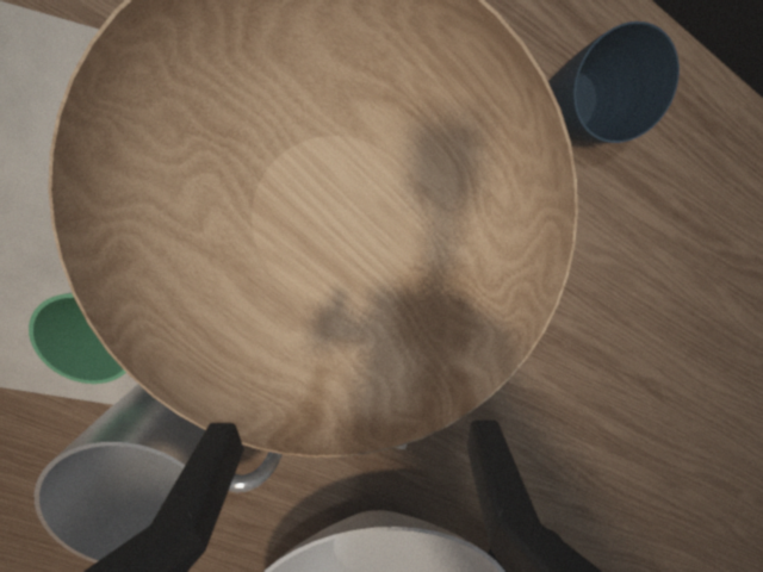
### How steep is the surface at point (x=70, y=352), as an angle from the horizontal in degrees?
about 80°

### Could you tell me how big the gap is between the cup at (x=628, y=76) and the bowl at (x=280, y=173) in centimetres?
about 3.1 centimeters

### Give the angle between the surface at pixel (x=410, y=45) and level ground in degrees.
about 57°

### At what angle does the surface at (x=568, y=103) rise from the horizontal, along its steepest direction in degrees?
about 87°

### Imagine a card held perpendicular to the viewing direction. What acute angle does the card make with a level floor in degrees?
about 18°

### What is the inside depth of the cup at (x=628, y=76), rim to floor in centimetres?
about 5.8 centimeters

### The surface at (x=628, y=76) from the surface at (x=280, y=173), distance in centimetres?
about 23.7 centimeters

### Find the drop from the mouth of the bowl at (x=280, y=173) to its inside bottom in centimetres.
about 9.1 centimeters

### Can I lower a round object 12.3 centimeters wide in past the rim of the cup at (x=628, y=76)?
no

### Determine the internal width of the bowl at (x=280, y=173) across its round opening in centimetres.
about 25.7 centimeters

